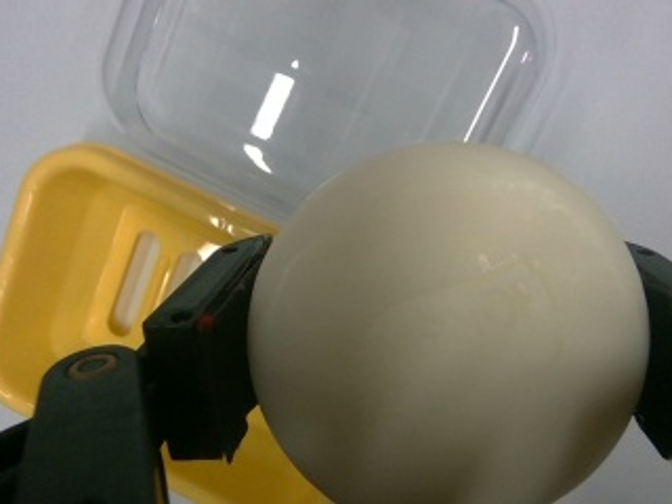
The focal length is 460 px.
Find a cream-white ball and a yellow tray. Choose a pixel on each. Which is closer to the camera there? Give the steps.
Cream-white ball: pixel (448, 318), depth ≈ 6.6 cm
Yellow tray: pixel (114, 229), depth ≈ 16.3 cm
Depths: 6.6 < 16.3
Closer to the camera: cream-white ball
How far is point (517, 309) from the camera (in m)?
0.07
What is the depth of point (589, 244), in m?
0.07
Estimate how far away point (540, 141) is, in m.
0.16
